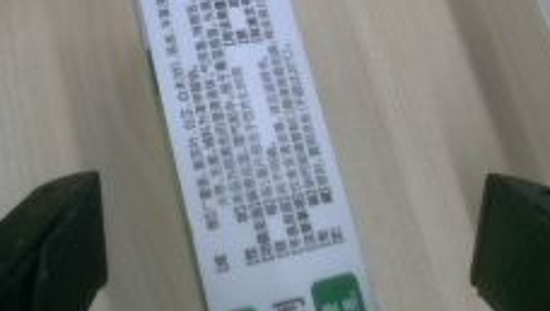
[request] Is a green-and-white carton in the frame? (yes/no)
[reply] Yes
